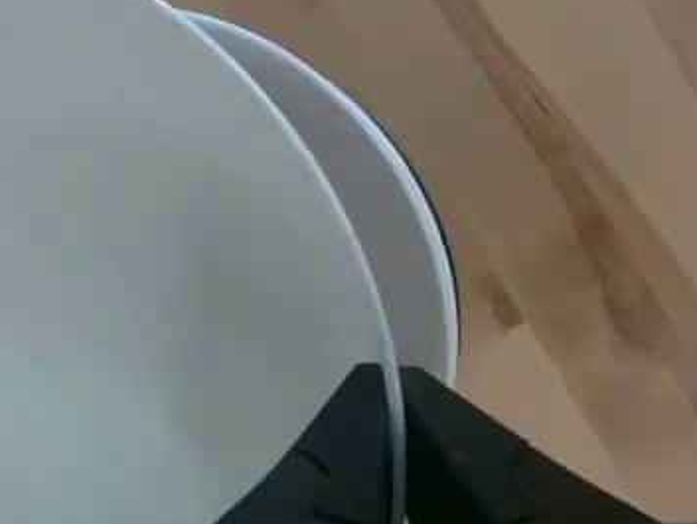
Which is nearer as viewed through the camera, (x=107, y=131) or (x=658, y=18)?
(x=107, y=131)

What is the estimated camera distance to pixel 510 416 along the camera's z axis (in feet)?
0.82

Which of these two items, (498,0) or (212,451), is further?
(498,0)

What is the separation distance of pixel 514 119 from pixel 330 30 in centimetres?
7.5

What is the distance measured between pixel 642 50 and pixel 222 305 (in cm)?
18.1

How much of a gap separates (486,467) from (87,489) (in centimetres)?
9.8

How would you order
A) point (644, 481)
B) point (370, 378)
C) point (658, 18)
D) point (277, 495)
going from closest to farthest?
point (277, 495) < point (370, 378) < point (658, 18) < point (644, 481)

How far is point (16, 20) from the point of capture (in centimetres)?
11.0

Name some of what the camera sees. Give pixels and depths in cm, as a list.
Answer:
- top bowl (10,267): 13.1 cm

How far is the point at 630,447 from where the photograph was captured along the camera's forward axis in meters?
0.24

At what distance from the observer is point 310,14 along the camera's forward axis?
0.796ft

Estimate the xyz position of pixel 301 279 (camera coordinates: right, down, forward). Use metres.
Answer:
(-0.008, 0.003, 0.112)

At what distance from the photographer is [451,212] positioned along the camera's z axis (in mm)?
243

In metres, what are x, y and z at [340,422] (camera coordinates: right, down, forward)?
(-0.001, 0.020, 0.080)

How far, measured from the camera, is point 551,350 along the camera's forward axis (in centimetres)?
24.3

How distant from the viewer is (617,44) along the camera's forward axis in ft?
0.74

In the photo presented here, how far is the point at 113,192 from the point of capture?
0.399ft

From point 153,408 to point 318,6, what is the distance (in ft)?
0.55
